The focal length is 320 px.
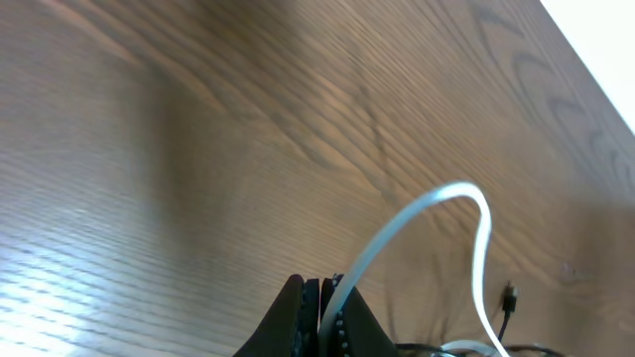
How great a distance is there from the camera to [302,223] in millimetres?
271

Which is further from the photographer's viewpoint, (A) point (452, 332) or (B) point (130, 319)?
(A) point (452, 332)

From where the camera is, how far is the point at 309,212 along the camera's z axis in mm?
274

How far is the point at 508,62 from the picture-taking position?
403mm

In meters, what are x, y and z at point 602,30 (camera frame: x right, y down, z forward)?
(0.384, -0.203, 0.434)

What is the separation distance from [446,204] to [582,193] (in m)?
0.329

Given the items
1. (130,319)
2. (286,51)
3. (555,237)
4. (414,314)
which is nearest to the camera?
(130,319)

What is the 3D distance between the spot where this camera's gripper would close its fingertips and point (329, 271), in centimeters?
19.8

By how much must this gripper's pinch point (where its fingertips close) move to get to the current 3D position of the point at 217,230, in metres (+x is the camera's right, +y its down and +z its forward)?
(-0.074, 0.004, 0.142)

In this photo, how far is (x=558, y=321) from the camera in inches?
19.72

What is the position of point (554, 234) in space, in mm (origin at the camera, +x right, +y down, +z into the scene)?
(353, 83, 481)

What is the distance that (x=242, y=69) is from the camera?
0.790 feet

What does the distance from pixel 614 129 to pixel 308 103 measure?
613mm

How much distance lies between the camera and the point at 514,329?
1.443 feet

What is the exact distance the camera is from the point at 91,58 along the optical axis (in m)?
0.195

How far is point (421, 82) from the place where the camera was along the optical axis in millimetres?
330

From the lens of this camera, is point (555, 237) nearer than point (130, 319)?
No

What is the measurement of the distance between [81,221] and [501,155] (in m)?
0.433

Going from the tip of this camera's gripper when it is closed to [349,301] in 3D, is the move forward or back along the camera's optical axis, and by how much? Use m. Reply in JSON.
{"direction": "back", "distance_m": 0.020}

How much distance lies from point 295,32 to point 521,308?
1.523 ft

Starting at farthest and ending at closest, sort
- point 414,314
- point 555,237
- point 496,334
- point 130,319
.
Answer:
1. point 555,237
2. point 496,334
3. point 414,314
4. point 130,319

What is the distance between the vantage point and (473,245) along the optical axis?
387mm

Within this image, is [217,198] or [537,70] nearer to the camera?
[217,198]

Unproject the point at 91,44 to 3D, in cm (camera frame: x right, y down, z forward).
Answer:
(-14.0, -8.3, 19.5)

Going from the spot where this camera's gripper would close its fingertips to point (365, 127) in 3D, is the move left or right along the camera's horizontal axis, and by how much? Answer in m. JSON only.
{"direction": "right", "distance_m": 0.043}

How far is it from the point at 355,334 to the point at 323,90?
0.783 feet

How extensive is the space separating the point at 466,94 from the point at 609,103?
38.4 cm
